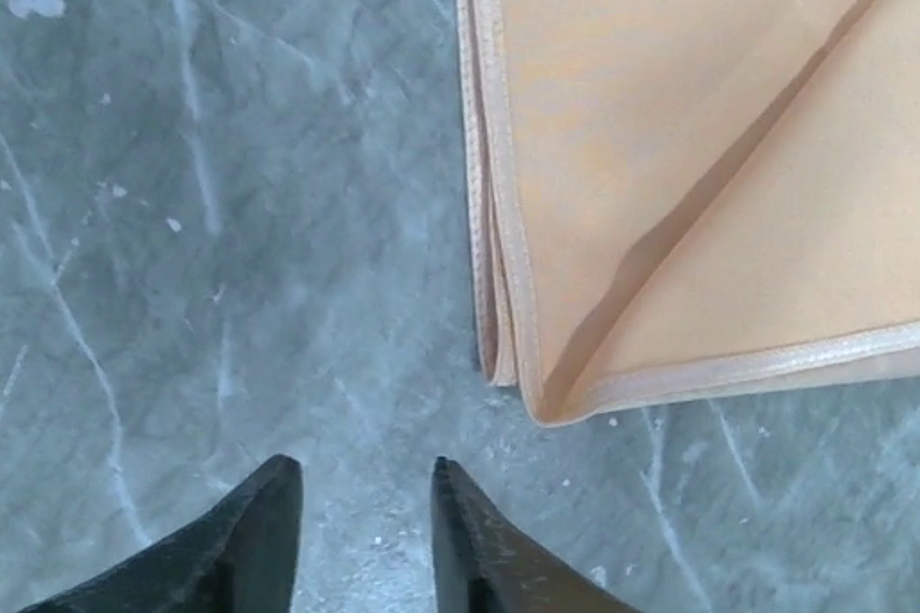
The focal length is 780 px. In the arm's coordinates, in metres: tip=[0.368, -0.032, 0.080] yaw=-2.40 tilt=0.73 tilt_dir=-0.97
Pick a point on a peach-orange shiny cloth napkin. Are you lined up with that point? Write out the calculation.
Peach-orange shiny cloth napkin: at (813, 139)
Going straight down, the gripper lands at: (341, 399)
Offset right in the picture ≈ 0.137 m
Offset up in the picture ≈ 0.075 m
Picture right, in the arm's axes = (cos(yaw), sin(yaw)) = (cos(-2.40), sin(-2.40)) = (-0.737, -0.675)
Picture up, in the arm's axes = (-sin(yaw), cos(yaw)) = (0.675, -0.737)
Move = offset right × picture right + offset up × picture up = 0.137 × (-0.737, -0.675) + 0.075 × (0.675, -0.737) = (-0.050, -0.148) m
Goal = tip + move = (0.368, -0.032) + (-0.050, -0.148) = (0.318, -0.180) m
Distance to move = √((-0.050)² + (-0.148)²) = 0.156 m
Lined up (within 0.02 m)? 0.156 ≥ 0.02, so no
